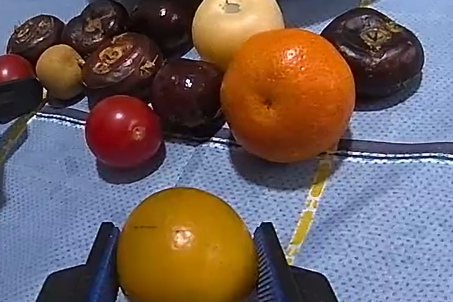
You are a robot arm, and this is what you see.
(1) In a right-to-left scan of the image, is the smaller tomato at (8, 67) met before or after the midpoint?
Solution: after
(2) If the red tomato at (123, 131) were slid straight toward the smaller tomato at (8, 67), would it move left or right across the image?
Solution: left
(3) Exchanging the big orange at (286, 86) with the red tomato at (123, 131), does the big orange at (286, 86) travel toward the image's right or left side?
Solution: left
